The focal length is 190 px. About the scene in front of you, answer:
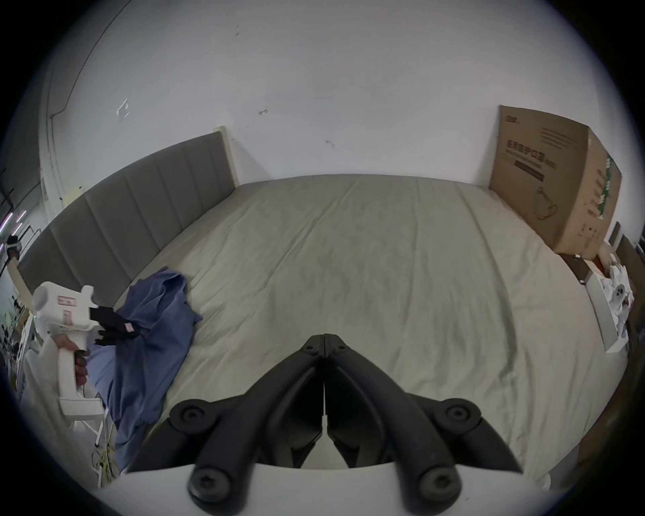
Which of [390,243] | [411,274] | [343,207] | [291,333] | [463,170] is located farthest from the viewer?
[463,170]

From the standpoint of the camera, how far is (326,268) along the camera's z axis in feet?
1.30

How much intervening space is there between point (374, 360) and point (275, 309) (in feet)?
0.61

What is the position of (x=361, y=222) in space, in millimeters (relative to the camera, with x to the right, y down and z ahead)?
(110, -99, 521)

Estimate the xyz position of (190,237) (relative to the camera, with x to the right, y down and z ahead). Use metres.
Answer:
(-0.484, -0.076, 0.593)

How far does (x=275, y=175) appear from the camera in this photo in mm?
1012

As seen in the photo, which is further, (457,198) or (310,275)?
(457,198)

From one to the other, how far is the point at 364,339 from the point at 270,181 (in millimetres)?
968

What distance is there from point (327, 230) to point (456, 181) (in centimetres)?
83.0

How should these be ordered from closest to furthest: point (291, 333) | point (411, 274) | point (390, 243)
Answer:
1. point (291, 333)
2. point (411, 274)
3. point (390, 243)

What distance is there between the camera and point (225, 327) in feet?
0.99

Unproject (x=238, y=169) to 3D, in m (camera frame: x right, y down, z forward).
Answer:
(-0.508, -0.538, 1.011)

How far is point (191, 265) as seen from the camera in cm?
45.7

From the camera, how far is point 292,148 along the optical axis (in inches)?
35.24

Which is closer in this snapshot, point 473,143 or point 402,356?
point 402,356

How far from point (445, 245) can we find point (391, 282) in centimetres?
20.0

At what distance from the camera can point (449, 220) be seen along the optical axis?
50.0 cm

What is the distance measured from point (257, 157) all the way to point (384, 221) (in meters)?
0.84

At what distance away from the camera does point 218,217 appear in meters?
0.69

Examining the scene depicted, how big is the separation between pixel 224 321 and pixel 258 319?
0.07m

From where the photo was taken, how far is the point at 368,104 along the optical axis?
26.90 inches

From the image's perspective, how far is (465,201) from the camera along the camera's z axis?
60.5 centimetres

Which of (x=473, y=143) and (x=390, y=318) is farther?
(x=473, y=143)
